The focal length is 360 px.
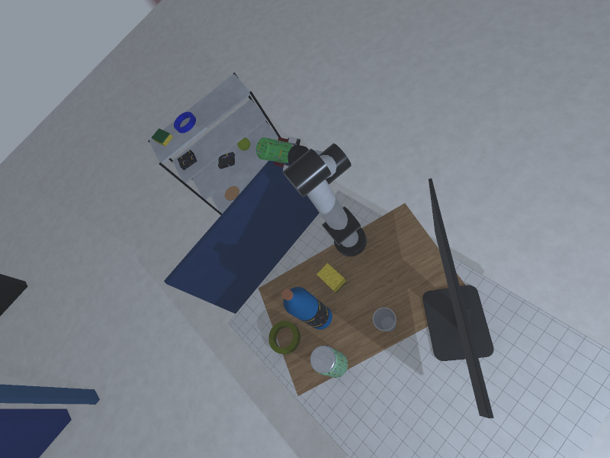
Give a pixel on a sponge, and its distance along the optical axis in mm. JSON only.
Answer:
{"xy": [332, 278], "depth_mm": 1298}

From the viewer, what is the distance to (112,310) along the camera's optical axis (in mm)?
2546

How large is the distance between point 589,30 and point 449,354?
2.261 metres

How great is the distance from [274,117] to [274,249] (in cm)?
146.3

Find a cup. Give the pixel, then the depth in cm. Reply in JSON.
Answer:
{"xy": [384, 319], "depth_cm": 120.7}

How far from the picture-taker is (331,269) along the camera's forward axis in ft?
4.313

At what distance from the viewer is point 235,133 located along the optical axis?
5.957ft

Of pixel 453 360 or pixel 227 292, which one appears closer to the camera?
pixel 453 360

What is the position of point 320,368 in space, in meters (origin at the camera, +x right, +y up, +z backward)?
(0.047, -0.415, -1.071)

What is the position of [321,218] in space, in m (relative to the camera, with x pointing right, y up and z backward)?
(0.067, 0.042, -1.470)

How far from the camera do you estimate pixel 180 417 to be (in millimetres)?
2022

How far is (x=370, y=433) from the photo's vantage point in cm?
108.4

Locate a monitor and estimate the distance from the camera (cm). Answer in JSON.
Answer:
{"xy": [447, 322], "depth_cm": 112.9}

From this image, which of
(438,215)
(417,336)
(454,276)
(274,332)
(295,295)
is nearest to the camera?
(454,276)

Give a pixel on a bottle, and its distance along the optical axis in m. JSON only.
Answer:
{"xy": [306, 308], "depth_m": 1.076}

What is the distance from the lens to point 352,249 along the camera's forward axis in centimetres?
132.4

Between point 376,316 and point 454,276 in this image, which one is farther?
point 376,316

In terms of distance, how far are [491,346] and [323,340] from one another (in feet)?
1.720

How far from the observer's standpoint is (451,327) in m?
1.120

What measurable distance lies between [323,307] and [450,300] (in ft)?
1.340

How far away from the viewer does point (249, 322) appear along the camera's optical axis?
138.7cm
